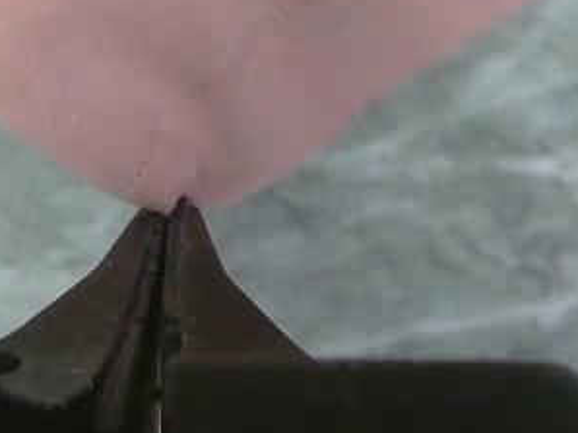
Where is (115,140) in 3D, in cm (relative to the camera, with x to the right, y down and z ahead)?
(-3.2, -1.4, 13.9)

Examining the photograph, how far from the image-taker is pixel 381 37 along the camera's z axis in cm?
13.9

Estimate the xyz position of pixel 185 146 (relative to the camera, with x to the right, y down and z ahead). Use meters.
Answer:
(-0.020, -0.013, 0.143)

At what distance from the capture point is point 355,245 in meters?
0.182

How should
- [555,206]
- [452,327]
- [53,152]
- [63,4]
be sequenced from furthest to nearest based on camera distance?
[452,327], [555,206], [53,152], [63,4]

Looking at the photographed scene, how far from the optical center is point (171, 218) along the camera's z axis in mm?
133

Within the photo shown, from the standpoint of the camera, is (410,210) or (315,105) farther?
(410,210)

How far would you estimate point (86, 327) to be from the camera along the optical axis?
8.5cm

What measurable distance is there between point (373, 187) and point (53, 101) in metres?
0.073

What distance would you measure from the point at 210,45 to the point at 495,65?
2.29 inches

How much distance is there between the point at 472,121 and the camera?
162 millimetres

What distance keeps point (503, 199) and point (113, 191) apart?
3.51 inches

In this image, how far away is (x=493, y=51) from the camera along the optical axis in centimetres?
15.0

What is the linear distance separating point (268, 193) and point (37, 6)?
0.215 ft

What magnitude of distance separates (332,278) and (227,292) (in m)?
0.093

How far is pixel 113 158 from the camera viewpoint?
142mm

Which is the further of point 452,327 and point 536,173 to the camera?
point 452,327

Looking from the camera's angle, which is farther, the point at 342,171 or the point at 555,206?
the point at 555,206

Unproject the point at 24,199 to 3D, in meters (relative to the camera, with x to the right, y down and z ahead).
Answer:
(-0.054, -0.003, 0.150)

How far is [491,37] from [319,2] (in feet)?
0.122

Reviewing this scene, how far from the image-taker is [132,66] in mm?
130

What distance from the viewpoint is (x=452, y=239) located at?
18.9 cm

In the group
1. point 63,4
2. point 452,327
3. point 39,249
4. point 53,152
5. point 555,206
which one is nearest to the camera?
point 63,4
